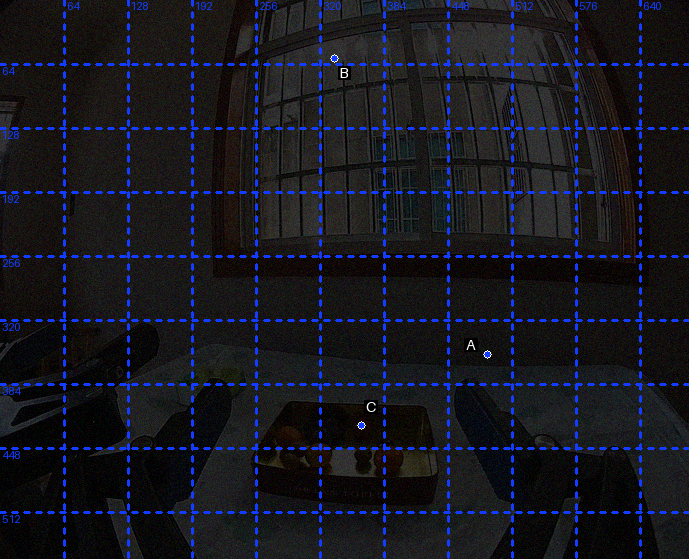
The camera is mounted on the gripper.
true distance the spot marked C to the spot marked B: 137cm
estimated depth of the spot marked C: 44cm
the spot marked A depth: 78cm
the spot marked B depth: 105cm
